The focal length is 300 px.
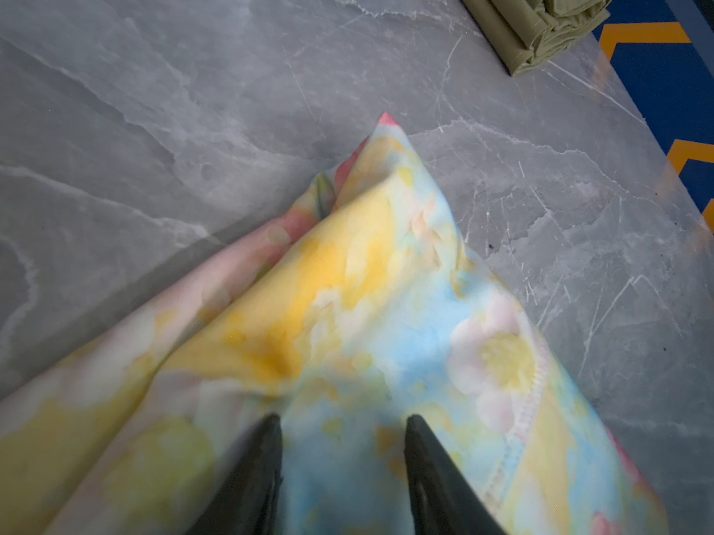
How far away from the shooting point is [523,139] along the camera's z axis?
8.84 inches

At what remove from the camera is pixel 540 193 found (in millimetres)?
216

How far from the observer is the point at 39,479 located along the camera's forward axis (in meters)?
0.07

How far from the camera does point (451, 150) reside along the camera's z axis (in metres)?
0.18

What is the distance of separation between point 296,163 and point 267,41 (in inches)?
2.47

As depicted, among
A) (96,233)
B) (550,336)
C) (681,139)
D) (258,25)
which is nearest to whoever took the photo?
(96,233)

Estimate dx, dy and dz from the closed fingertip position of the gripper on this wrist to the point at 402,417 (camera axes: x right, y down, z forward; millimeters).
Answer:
(19, -3, 5)

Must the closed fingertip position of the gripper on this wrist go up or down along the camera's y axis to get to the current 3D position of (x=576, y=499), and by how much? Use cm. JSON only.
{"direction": "down", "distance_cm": 3.4}

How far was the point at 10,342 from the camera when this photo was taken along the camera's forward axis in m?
0.08

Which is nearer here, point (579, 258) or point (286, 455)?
point (286, 455)

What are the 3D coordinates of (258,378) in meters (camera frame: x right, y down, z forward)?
(-0.029, 0.031, 0.088)

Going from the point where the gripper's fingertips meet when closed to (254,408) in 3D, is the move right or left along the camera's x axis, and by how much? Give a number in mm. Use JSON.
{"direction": "left", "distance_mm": 25}

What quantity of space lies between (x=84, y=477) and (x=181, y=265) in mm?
58

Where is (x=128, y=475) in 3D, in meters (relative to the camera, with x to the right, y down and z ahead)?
(-0.055, 0.047, 0.071)

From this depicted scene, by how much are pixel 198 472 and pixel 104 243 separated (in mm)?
71

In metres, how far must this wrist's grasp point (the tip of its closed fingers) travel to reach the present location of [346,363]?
0.02

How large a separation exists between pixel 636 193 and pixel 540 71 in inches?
5.57

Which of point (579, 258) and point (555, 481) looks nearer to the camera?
point (555, 481)

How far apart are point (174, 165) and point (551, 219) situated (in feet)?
0.75

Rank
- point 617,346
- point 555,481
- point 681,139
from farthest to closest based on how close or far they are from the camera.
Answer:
point 681,139
point 617,346
point 555,481

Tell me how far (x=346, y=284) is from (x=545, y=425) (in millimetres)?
94

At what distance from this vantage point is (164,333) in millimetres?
88

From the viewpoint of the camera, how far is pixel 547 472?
115 mm

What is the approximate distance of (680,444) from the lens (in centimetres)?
21.3

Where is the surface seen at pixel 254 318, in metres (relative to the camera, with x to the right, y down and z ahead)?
(-0.031, 0.014, 0.089)

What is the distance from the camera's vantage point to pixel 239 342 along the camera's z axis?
87mm

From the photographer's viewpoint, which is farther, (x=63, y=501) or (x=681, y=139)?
(x=681, y=139)
